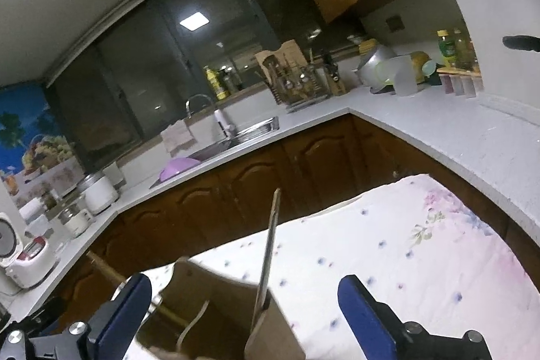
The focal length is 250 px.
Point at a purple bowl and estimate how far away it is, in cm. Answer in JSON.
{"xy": [175, 166], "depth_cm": 146.6}
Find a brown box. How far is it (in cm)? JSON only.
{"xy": [216, 351], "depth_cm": 22.5}
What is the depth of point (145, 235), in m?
1.478
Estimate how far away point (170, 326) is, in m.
0.256
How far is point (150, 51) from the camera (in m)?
1.600
